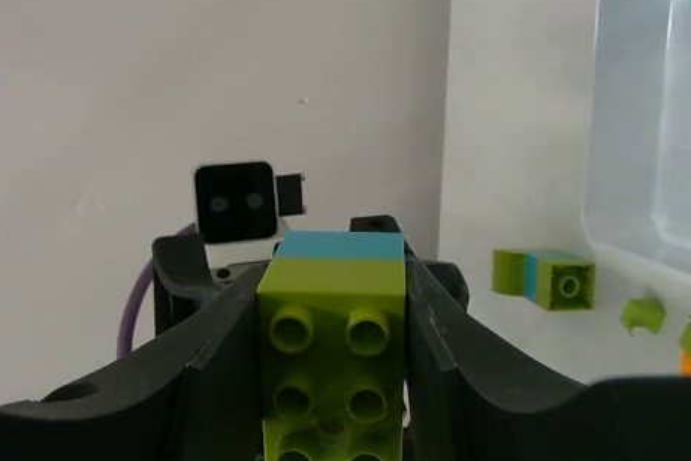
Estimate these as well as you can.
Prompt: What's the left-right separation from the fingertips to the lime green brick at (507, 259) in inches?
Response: 4.3 inches to the right

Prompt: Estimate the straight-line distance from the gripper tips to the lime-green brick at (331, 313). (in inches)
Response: around 1.1 inches

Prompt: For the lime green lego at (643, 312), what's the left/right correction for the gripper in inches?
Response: 6.2 inches to the right

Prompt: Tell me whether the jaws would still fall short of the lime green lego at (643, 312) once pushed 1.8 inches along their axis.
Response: yes

